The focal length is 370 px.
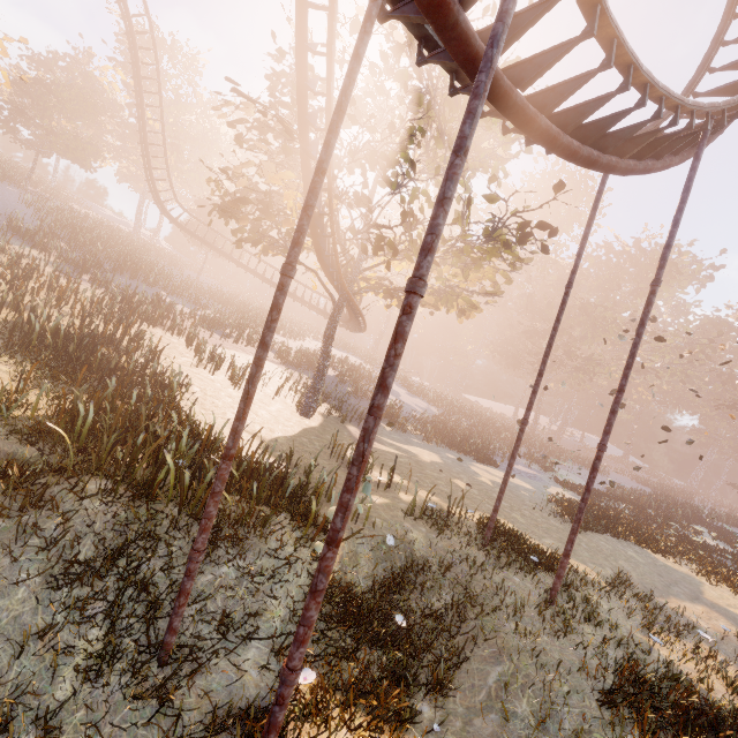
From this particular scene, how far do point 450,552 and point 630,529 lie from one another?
47.7ft

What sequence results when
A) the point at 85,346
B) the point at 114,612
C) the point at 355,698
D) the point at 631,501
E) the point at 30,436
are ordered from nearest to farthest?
the point at 114,612, the point at 355,698, the point at 30,436, the point at 85,346, the point at 631,501

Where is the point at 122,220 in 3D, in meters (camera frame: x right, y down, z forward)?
(-46.41, -27.93, 69.56)

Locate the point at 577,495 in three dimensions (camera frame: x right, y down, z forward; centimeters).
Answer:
(1387, 842, 2459)

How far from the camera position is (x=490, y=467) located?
78.9 ft

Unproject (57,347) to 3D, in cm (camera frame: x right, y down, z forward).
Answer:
(-1112, -76, 1316)

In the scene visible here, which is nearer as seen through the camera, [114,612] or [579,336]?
[114,612]

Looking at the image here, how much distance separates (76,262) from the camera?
78.4 ft

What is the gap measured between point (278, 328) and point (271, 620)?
37143 mm

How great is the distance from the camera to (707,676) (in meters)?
7.64

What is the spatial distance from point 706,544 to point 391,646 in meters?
22.8

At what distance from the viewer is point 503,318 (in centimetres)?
5772

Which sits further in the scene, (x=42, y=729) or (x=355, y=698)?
(x=355, y=698)

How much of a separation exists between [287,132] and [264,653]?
13.7 meters

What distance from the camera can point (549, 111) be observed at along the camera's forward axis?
615cm

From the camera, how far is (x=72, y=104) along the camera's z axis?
38.1 m

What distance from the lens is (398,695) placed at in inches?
242

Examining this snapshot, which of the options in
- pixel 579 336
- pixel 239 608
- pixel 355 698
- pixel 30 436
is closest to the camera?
pixel 355 698

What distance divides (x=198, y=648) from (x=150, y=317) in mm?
18715

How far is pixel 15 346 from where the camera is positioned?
39.8 ft

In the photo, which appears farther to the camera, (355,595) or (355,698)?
(355,595)

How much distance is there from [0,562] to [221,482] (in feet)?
10.2

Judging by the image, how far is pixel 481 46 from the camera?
4.71 metres
